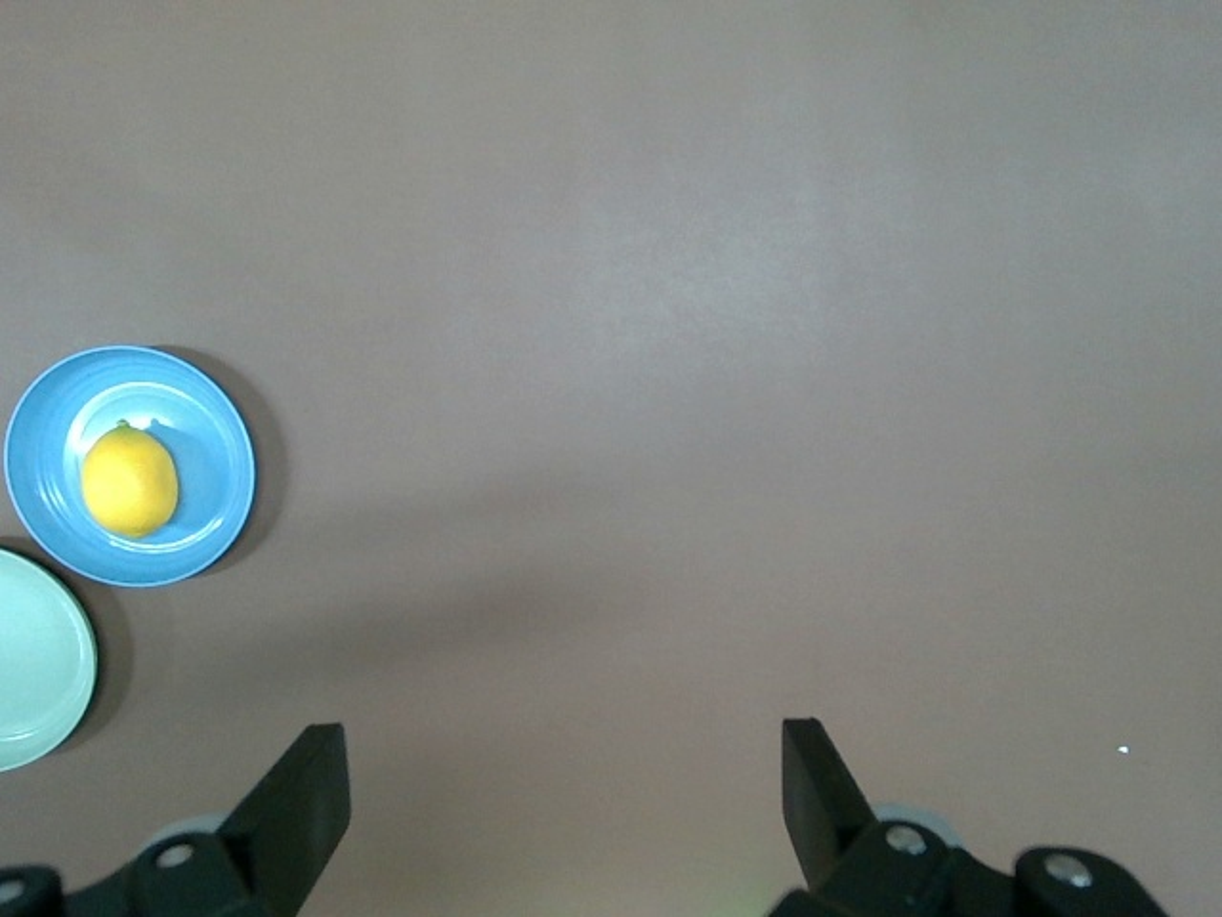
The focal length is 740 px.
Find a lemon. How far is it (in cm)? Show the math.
Position in the image: (130, 478)
Endpoints: (92, 446), (167, 522)
Size in the image = √((167 − 92)² + (522 − 446)²) = 107 px
Actual size ≈ 7.8 cm
Distance from the camera = focal length × actual size ÷ size in the image = 740 × 7.8 ÷ 107 = 53.9 cm
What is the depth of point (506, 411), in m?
0.619
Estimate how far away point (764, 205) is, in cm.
60.5
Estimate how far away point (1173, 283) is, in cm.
62.3
